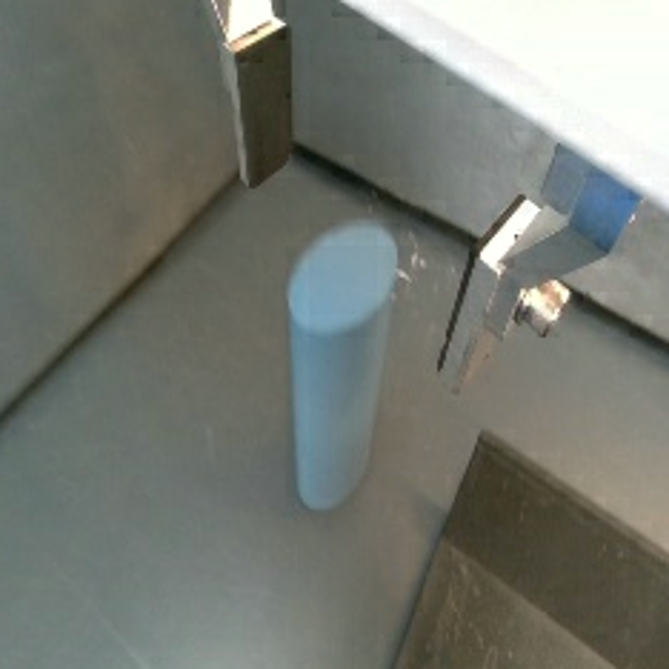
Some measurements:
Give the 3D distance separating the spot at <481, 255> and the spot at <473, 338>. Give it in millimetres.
20

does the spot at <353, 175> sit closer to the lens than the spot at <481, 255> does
No

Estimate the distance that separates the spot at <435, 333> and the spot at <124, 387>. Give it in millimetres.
178

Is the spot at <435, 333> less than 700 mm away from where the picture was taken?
Yes

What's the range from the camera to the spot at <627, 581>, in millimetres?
174

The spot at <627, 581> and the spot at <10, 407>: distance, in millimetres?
291

